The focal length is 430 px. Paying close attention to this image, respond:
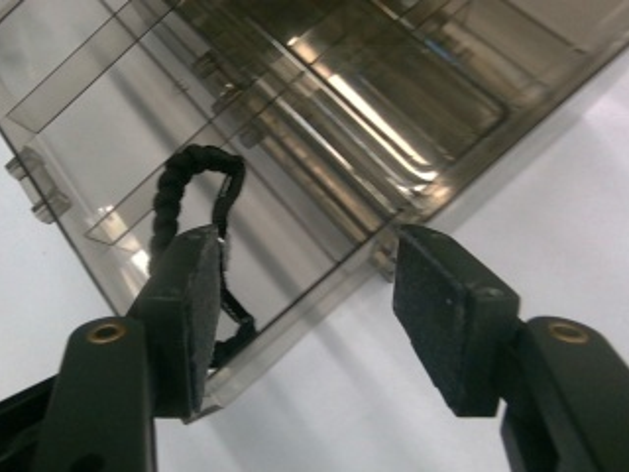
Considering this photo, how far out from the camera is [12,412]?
0.194 ft

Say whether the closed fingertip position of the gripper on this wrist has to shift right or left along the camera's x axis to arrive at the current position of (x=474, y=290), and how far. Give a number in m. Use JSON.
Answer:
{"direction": "right", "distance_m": 0.028}

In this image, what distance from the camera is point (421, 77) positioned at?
250mm

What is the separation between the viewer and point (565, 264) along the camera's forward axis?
0.702ft

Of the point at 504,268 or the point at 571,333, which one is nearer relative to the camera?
the point at 571,333

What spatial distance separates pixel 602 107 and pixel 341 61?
0.139 m

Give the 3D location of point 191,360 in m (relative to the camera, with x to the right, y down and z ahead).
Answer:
(-0.021, 0.022, 0.073)

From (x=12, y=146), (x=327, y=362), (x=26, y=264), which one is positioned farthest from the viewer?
(x=26, y=264)

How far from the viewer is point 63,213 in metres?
0.154

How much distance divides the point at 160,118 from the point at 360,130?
0.125 metres

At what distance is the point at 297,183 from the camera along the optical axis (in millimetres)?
238

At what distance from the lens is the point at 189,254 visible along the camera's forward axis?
3.39 inches

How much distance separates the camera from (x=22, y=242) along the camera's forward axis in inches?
9.62

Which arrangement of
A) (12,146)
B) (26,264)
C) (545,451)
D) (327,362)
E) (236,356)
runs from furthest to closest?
(26,264) → (327,362) → (12,146) → (236,356) → (545,451)

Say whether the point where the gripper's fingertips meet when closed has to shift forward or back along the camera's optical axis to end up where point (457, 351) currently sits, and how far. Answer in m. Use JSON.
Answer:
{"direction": "back", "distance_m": 0.036}

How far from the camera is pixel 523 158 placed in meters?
0.222

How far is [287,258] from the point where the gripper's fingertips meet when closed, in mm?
115

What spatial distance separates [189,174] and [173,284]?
0.291ft

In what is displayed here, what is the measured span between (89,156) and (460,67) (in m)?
0.228

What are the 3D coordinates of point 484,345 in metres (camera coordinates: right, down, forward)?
(0.029, 0.018, 0.075)

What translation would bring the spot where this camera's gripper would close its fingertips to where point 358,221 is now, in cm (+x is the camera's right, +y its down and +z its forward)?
(2.5, -1.4, 11.7)

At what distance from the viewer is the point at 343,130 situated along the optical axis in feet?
0.805

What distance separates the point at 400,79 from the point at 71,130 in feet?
0.681

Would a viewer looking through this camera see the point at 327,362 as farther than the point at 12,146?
Yes

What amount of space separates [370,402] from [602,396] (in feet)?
0.519

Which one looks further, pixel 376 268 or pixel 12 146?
pixel 376 268

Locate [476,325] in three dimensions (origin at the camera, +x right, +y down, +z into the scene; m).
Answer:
(0.027, 0.015, 0.074)
